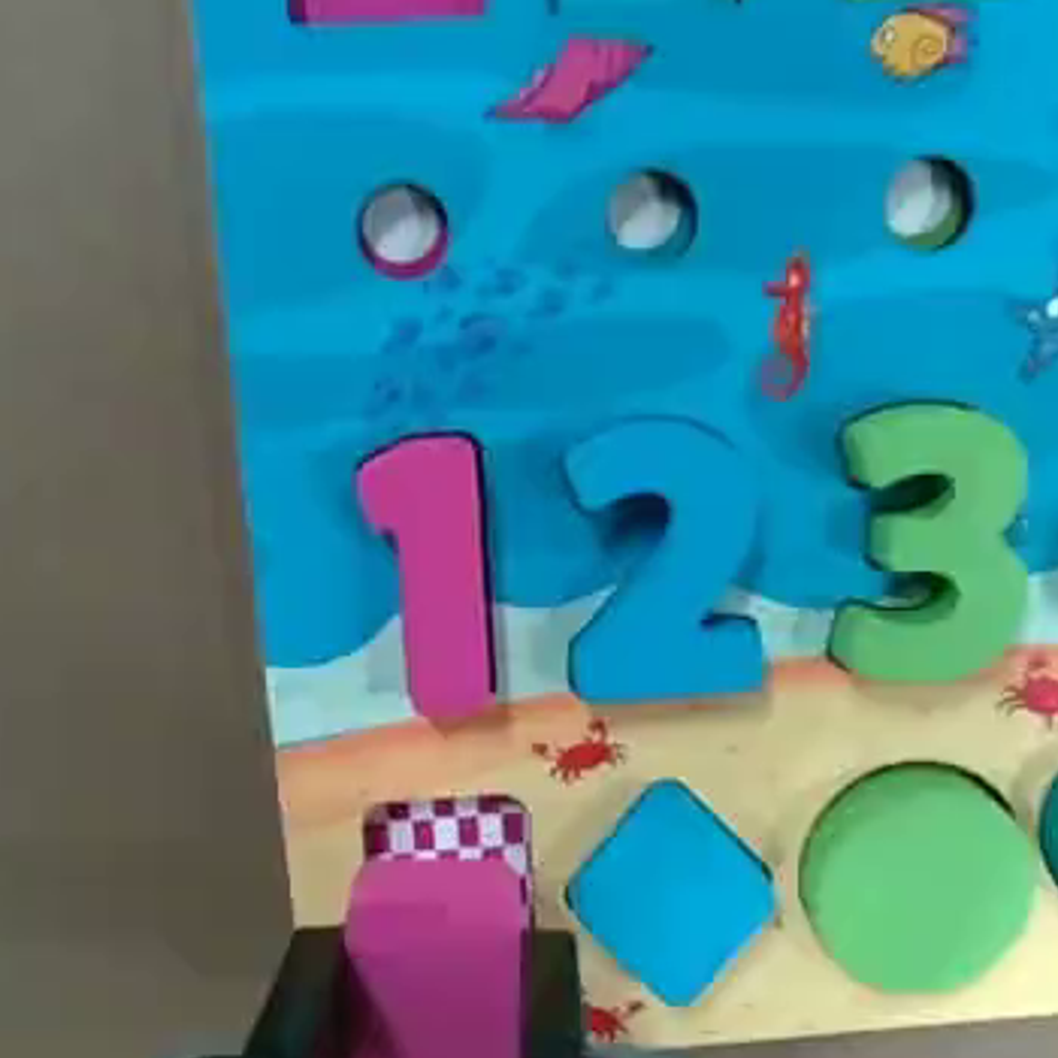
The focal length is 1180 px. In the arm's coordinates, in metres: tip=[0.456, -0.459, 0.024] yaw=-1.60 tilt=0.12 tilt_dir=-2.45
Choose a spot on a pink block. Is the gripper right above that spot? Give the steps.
Pink block: at (439, 929)
Spot straight below the gripper: (439, 992)
Error right in the picture ≈ 0.001 m
Error up in the picture ≈ 0.013 m
Picture right, in the arm's axes = (cos(yaw), sin(yaw)) = (cos(-1.60), sin(-1.60)) = (-0.029, -1.000)
Picture up, in the arm's axes = (-sin(yaw), cos(yaw)) = (1.000, -0.029)
Move = error right * picture right + error up * picture up = 0.001 * (-0.029, -1.000) + 0.013 * (1.000, -0.029) = (0.013, -0.001) m
New position = tip + move = (0.456, -0.459) + (0.013, -0.001) = (0.469, -0.460) m
Distance to move = sqrt(0.013^2 + (-0.001)^2) = 0.013 m
Lined up (within 0.02 m)? 0.013 < 0.02, so yes
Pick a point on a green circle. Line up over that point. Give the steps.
Green circle: at (914, 869)
Spot straight below the gripper: (439, 992)
Error right in the picture ≈ 0.072 m
Error up in the picture ≈ 0.007 m
Picture right, in the arm's axes = (cos(yaw), sin(yaw)) = (cos(-1.60), sin(-1.60)) = (-0.029, -1.000)
Picture up, in the arm's axes = (-sin(yaw), cos(yaw)) = (1.000, -0.029)
Move = error right * picture right + error up * picture up = 0.072 * (-0.029, -1.000) + 0.007 * (1.000, -0.029) = (0.005, -0.072) m
New position = tip + move = (0.456, -0.459) + (0.005, -0.072) = (0.461, -0.531) m
Distance to move = sqrt(0.005^2 + (-0.072)^2) = 0.072 m
Already lined up (within 0.02 m)? 0.072 >= 0.02, so no
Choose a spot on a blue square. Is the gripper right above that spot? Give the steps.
Blue square: at (672, 896)
Spot straight below the gripper: (439, 992)
Error right in the picture ≈ 0.036 m
Error up in the picture ≈ 0.004 m
Picture right, in the arm's axes = (cos(yaw), sin(yaw)) = (cos(-1.60), sin(-1.60)) = (-0.029, -1.000)
Picture up, in the arm's axes = (-sin(yaw), cos(yaw)) = (1.000, -0.029)
Move = error right * picture right + error up * picture up = 0.036 * (-0.029, -1.000) + 0.004 * (1.000, -0.029) = (0.003, -0.036) m
New position = tip + move = (0.456, -0.459) + (0.003, -0.036) = (0.459, -0.495) m
Distance to move = sqrt(0.003^2 + (-0.036)^2) = 0.036 m
Lined up (within 0.02 m)? 0.036 >= 0.02, so no
